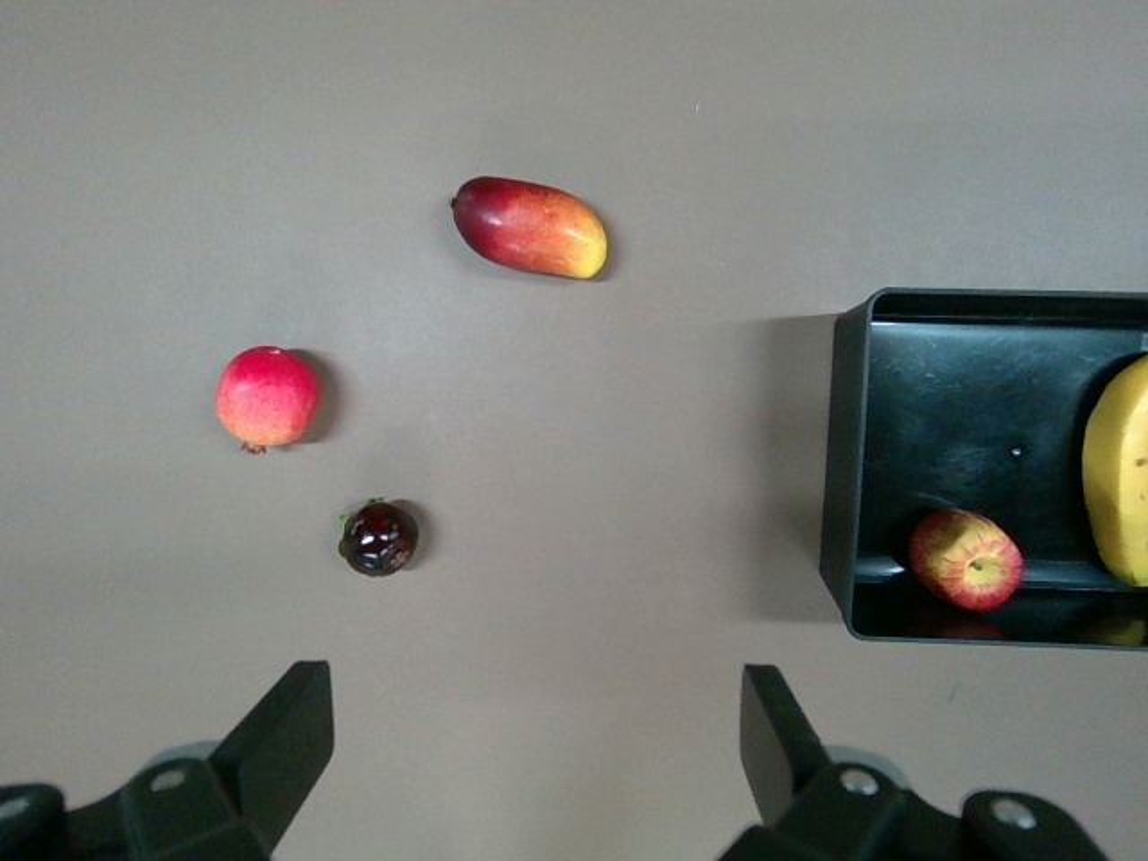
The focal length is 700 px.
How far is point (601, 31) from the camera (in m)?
0.540
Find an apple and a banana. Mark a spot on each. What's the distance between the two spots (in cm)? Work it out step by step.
Apple: at (965, 558), depth ≈ 50.7 cm
Banana: at (1120, 472), depth ≈ 50.5 cm
Gap in the image plane ≈ 12.9 cm
Depth gap = 50.7 − 50.5 = 0.2 cm
Total distance = √(gap in the image plane² + depth gap²) = √(12.9² + 0.2²) = 12.9 cm
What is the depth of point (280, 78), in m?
0.559
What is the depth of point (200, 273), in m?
0.582
